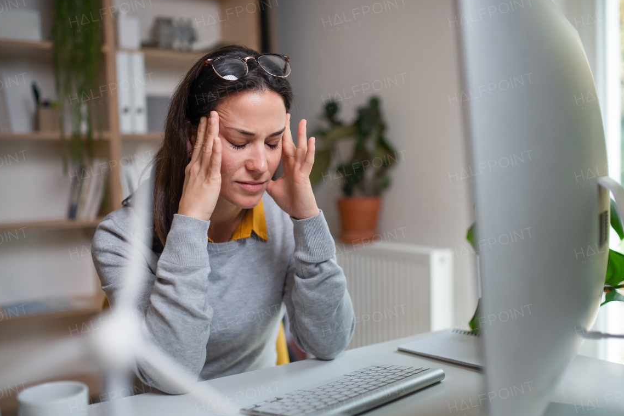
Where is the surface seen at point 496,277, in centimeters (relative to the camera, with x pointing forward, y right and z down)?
(27, 10, 4)

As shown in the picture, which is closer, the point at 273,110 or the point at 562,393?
the point at 562,393

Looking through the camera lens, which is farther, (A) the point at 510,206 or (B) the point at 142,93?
(B) the point at 142,93

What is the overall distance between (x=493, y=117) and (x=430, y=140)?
1.36 meters

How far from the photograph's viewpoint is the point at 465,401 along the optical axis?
578 millimetres

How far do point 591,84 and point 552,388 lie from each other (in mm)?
301

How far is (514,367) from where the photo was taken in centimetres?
29

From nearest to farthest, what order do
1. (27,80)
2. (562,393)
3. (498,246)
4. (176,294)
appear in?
(498,246) → (562,393) → (176,294) → (27,80)

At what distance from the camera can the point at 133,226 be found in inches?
28.3

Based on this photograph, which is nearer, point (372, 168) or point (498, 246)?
point (498, 246)

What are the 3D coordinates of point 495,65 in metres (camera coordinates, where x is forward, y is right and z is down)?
(0.28, 0.11, -0.08)

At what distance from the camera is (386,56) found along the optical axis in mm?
1678

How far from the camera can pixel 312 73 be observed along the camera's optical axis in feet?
4.84

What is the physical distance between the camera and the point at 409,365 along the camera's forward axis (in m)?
0.69

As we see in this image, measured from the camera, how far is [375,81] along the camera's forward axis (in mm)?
1720

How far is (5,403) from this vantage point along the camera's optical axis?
17.8 inches

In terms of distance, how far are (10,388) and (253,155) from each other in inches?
15.2

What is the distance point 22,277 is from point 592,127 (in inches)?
52.6

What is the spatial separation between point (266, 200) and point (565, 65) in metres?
0.52

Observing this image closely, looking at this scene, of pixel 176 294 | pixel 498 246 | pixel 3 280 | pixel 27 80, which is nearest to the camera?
pixel 498 246

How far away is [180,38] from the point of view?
2101mm

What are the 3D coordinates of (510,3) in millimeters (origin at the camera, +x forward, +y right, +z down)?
(311, 125, -129)

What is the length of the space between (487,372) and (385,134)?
1525 millimetres
